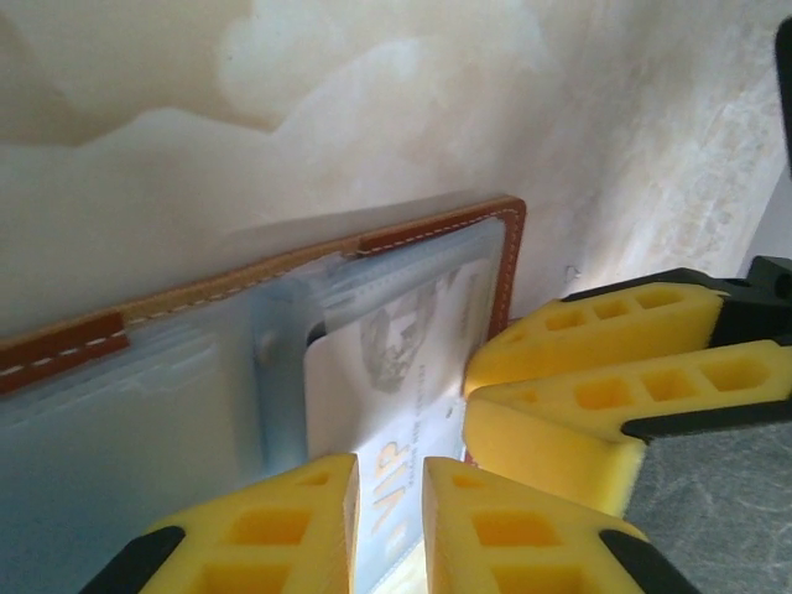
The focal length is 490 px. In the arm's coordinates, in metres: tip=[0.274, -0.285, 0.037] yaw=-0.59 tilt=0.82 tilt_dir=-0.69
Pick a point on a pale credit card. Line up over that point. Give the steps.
Pale credit card: pixel (396, 359)
Going straight down, the gripper lands at: (358, 452)
Gap right in the image ~ 0.011 m
Gap up in the image ~ 0.017 m
Image right, in the arm's axes = (cos(yaw), sin(yaw)) = (cos(-0.59), sin(-0.59)) = (0.831, -0.556)
Image up, in the arm's axes = (-sin(yaw), cos(yaw)) = (0.556, 0.831)
Move = gap right * image right + gap up * image up = 0.011 * (0.831, -0.556) + 0.017 * (0.556, 0.831) = (0.019, 0.008) m
Goal = tip + move = (0.274, -0.285) + (0.019, 0.008) = (0.293, -0.277) m
Distance to move = sqrt(0.019**2 + 0.008**2) = 0.021 m
Already lined up (within 0.02 m)? 0.021 >= 0.02, so no
